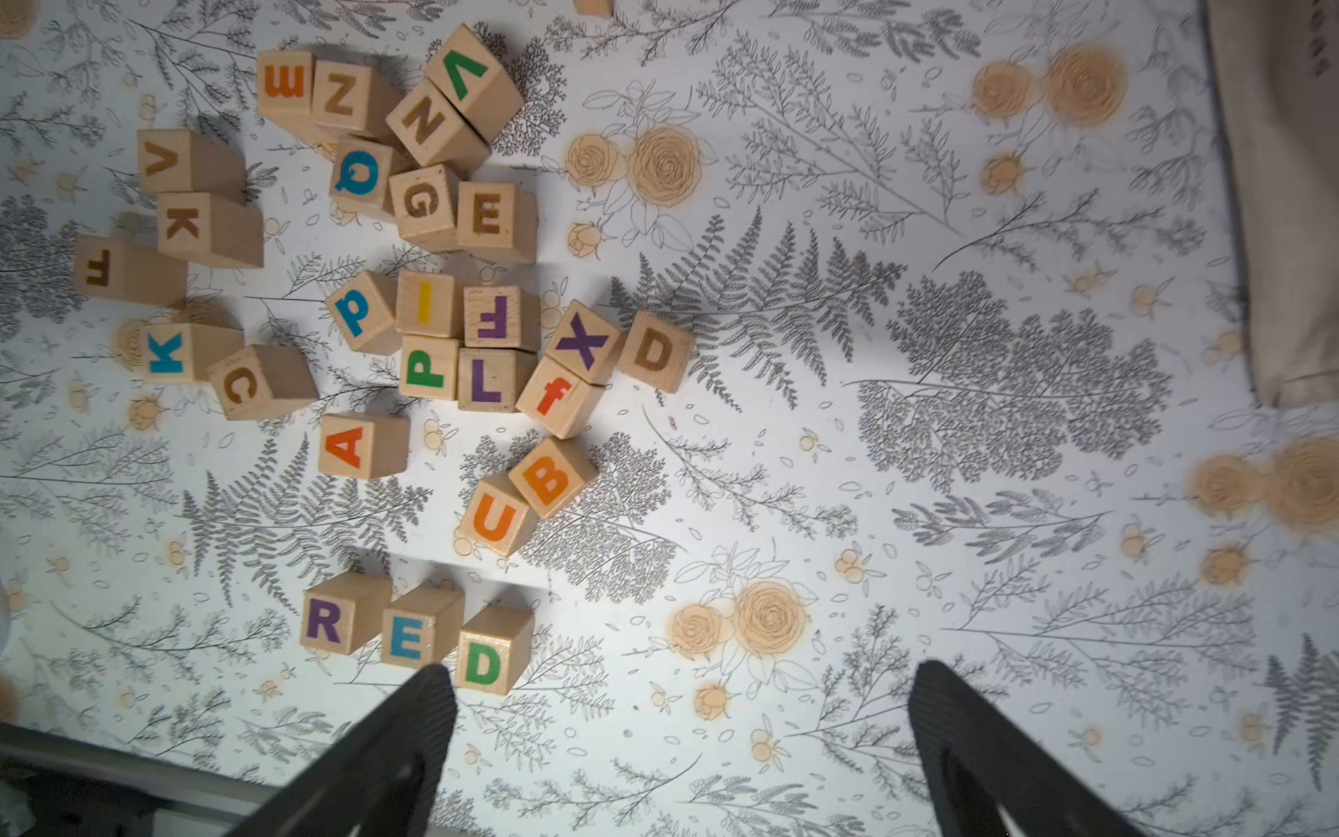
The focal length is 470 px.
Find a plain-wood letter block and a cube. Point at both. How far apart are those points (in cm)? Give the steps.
Plain-wood letter block: pixel (346, 602), depth ≈ 24.8 cm
Cube: pixel (365, 443), depth ≈ 24.3 cm
Offset in the image plane ≈ 8.0 cm
Depth offset = 24.8 − 24.3 = 0.5 cm
Straight-line distance = √(offset in the image plane² + depth offset²) = √(8.0² + 0.5²) = 8.0 cm
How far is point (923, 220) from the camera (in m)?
0.245
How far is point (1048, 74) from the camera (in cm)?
23.8
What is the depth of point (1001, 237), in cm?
24.2
